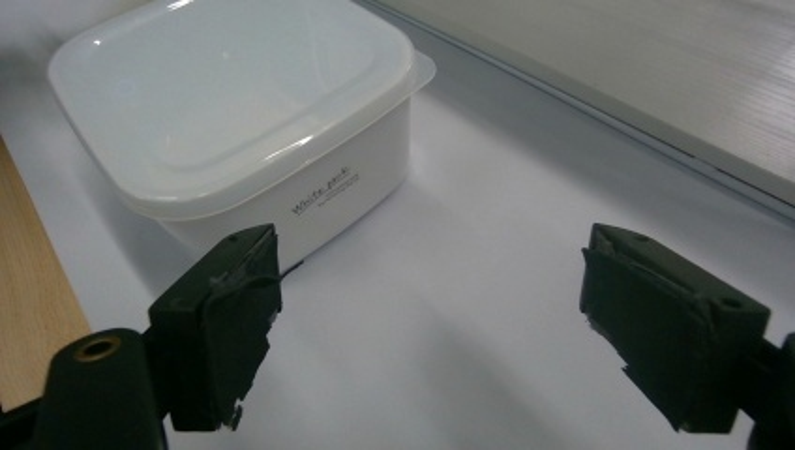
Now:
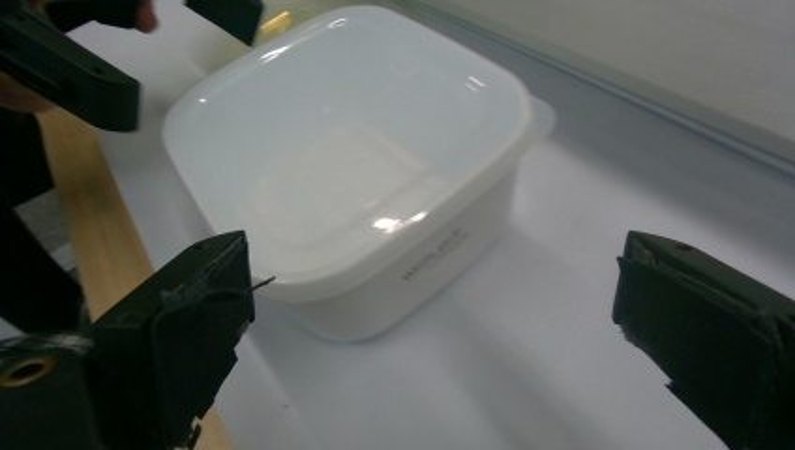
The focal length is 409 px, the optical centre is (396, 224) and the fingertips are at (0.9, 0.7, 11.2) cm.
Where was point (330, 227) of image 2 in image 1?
[214, 155]
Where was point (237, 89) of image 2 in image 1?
[137, 34]
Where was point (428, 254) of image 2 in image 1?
[317, 189]
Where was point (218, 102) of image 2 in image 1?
[115, 45]
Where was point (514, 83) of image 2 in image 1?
[400, 36]
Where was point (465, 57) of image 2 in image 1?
[355, 10]
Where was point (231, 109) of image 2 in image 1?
[129, 52]
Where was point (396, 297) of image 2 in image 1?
[288, 235]
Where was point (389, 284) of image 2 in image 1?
[276, 214]
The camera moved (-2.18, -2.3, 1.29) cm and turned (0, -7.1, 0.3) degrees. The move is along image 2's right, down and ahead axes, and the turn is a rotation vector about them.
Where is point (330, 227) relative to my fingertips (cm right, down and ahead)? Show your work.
Same point in image 1: (214, 155)
Lens distortion: small
Without the rotation = (214, 155) rotated by (0, 7.1, -0.3) degrees = (271, 159)
Disparity in y = 159 − 227 = -68 px
Pixels from centre = 159 − 224 = -65 px
Depth = (focal length × move down − pixels from centre × move ahead) / disparity = (409 × (-2.3) − (-65) × 1.29) / (-68) = (-940.7 − (-83.85)) / (-68) = -856.85 / (-68) = 12.6 cm
Right of the camera = (x − centre x) × depth / focal length = (330 − 396) × 12.6 / 409 = -2.0 cm
Down from the camera = (y − centre y) × depth / focal length = (227 − 224) × 12.6 / 409 = 0.1 cm
From the fingertips = (right, down, depth) − fingertips = (-2.0, 0.1, 12.6) − (0.9, 0.7, 11.2) = (-2.9, -0.6, 1.4) cm
If I closed now, would that point be between the fingertips? maybe
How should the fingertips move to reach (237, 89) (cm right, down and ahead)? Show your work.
Same point in image 1: (137, 34)
Lens distortion: small
Without the rotation = (137, 34) rotated by (0, 7.1, -0.3) degrees = (202, 48)
Disparity in y = 48 − 89 = -41 px
Pixels from centre = 48 − 224 = -176 px
Depth = (focal length × move down − pixels from centre × move ahead) / disparity = (409 × (-2.3) − (-176) × 1.29) / (-41) = (-940.7 − (-227.04)) / (-41) = -713.66 / (-41) = 17.4 cm
Right of the camera = (x − centre x) × depth / focal length = (237 − 396) × 17.4 / 409 = -6.8 cm
Down from the camera = (y − centre y) × depth / focal length = (89 − 224) × 17.4 / 409 = -5.7 cm
From the fingertips = (right, down, depth) − fingertips = (-6.8, -5.7, 17.4) − (0.9, 0.7, 11.2) = (-7.7, -6.4, 6.2) cm
If I closed now, would that point be between the fingertips? no
